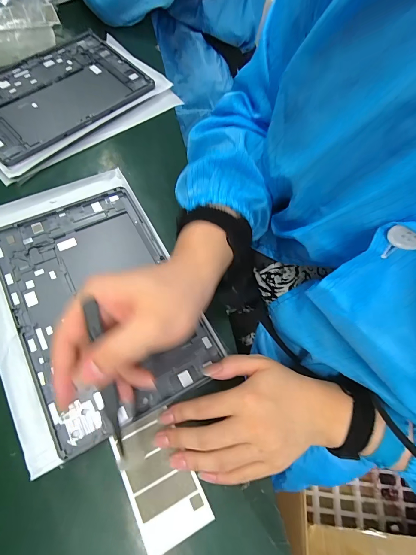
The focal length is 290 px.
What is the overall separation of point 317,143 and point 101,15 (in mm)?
574

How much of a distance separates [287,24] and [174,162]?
225mm

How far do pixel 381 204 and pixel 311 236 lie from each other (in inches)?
2.05

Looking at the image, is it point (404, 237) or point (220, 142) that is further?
point (220, 142)

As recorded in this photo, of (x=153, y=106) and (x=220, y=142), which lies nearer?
(x=220, y=142)

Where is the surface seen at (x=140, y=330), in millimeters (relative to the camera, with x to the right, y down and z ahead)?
(-43, 34, 180)

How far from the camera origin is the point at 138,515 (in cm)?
22.7

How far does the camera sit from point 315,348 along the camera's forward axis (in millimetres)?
277

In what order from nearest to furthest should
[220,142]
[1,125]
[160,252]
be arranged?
[220,142]
[160,252]
[1,125]

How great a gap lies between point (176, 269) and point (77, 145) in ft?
0.968

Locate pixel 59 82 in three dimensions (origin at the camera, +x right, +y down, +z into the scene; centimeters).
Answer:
(-23.1, -30.2, 44.6)

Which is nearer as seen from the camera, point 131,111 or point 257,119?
point 257,119

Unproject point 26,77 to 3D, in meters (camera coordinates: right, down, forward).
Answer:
(-0.282, -0.309, 0.442)

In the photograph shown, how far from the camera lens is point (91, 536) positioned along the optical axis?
0.225 meters

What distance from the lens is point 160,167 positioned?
410 millimetres

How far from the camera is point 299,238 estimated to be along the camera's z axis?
230 millimetres

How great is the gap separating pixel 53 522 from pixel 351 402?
0.911 feet

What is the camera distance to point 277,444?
240mm

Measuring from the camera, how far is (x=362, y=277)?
19.8 centimetres

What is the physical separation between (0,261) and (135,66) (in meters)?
0.383

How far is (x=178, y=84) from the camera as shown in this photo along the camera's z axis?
721 mm

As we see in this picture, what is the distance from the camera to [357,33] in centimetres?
16.4

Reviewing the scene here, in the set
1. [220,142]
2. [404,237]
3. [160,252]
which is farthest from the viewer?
[160,252]
